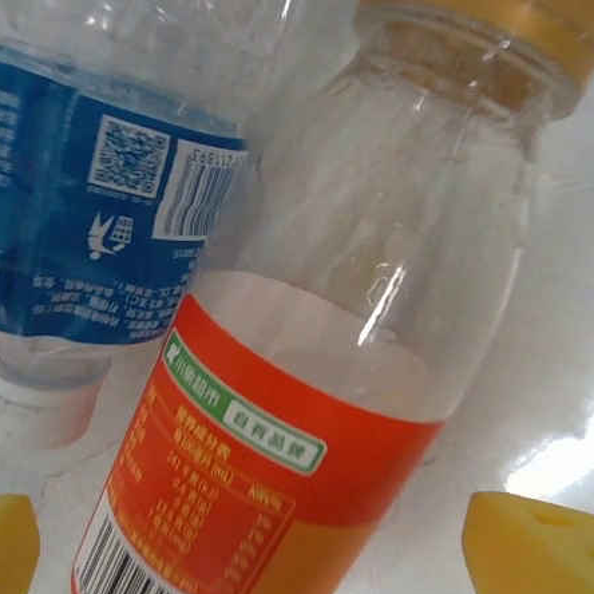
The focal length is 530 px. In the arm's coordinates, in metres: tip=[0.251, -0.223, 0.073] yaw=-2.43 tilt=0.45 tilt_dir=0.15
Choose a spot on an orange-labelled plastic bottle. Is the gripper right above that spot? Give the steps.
Orange-labelled plastic bottle: pixel (266, 468)
Spot straight below the gripper: (249, 521)
Gap right in the image ≈ 0.005 m
Gap up in the image ≈ 0.013 m
Image right, in the arm's axes = (cos(yaw), sin(yaw)) = (cos(-2.43), sin(-2.43)) = (-0.757, -0.653)
Image up, in the arm's axes = (-sin(yaw), cos(yaw)) = (0.653, -0.757)
Move = gap right × image right + gap up × image up = 0.005 × (-0.757, -0.653) + 0.013 × (0.653, -0.757) = (0.005, -0.013) m
Goal = tip + move = (0.251, -0.223) + (0.005, -0.013) = (0.256, -0.236) m
Length of the move = √(0.005² + (-0.013)²) = 0.014 m
Lined up (within 0.02 m)? 0.014 < 0.02, so yes
